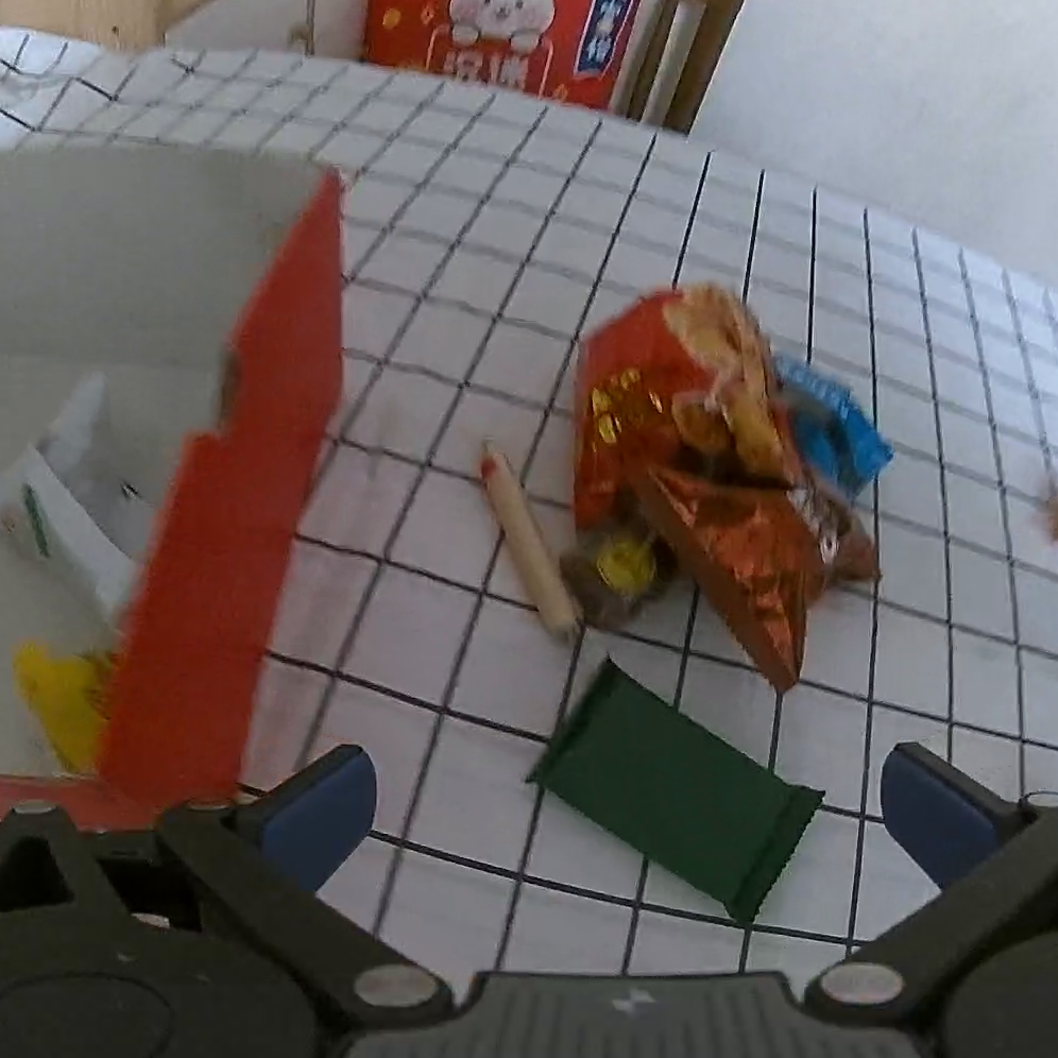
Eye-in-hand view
Question: Of the two ends of the x-interval covering the blue packet at pixel (836, 437) and the dark green packet at pixel (629, 763), which, right or left, is set by the dark green packet at pixel (629, 763)?
A. left
B. right
Answer: A

Question: Suppose the frame were flipped horizontally; would the blue packet at pixel (836, 437) then be leftward of the dark green packet at pixel (629, 763)?
A. yes
B. no
Answer: A

Question: A curtain is raised over the photo from its bottom edge. Which of the dark green packet at pixel (629, 763) or the blue packet at pixel (836, 437) gets covered first?
A. the dark green packet
B. the blue packet
Answer: A

